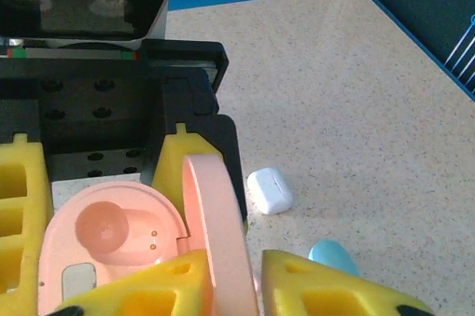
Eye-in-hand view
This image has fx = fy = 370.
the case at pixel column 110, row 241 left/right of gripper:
Left
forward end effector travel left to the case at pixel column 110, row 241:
11mm
